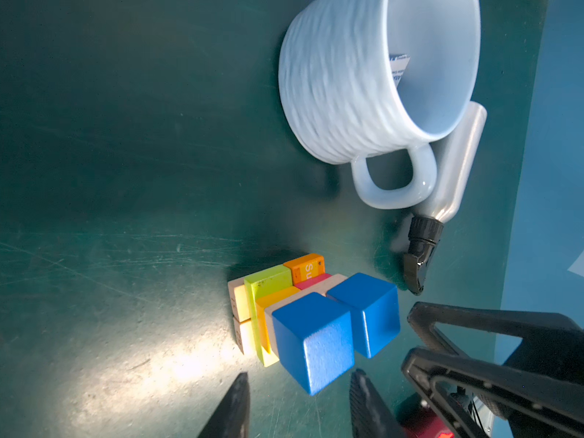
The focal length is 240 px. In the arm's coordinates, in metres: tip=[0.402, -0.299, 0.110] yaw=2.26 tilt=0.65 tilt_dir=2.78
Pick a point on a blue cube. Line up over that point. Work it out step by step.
Blue cube: at (310, 323)
Going straight down, the gripper lands at: (221, 299)
Gap right in the image ~ 0.022 m
Gap up in the image ~ 0.009 m (measured in the arm's xy plane; from this camera angle, the point appears below the landing spot)
Image right, in the arm's axes = (cos(yaw), sin(yaw)) = (cos(2.26), sin(2.26)) = (-0.636, 0.772)
Image up, in the arm's axes = (-sin(yaw), cos(yaw)) = (-0.772, -0.636)
Move = gap right * image right + gap up * image up = 0.022 * (-0.636, 0.772) + 0.009 * (-0.772, -0.636) = (-0.021, 0.011) m
Target = tip + move = (0.402, -0.299) + (-0.021, 0.011) = (0.381, -0.288) m
Distance to move = sqrt((-0.021)**2 + 0.011**2) = 0.024 m
Lined up before moving (within 0.02 m)? 0.024 >= 0.02, so no
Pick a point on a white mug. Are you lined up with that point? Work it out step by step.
White mug: at (354, 119)
Going straight down, the gripper lands at: (221, 299)
Gap right in the image ~ 0.061 m
Gap up in the image ~ 0.107 m
Image right, in the arm's axes = (cos(yaw), sin(yaw)) = (cos(2.26), sin(2.26)) = (-0.636, 0.772)
Image up, in the arm's axes = (-sin(yaw), cos(yaw)) = (-0.772, -0.636)
Move = gap right * image right + gap up * image up = 0.061 * (-0.636, 0.772) + 0.107 * (-0.772, -0.636) = (-0.121, -0.021) m
Target = tip + move = (0.402, -0.299) + (-0.121, -0.021) = (0.281, -0.320) m
Distance to move = sqrt((-0.121)**2 + (-0.021)**2) = 0.123 m
Lined up (within 0.02 m)? 0.123 >= 0.02, so no
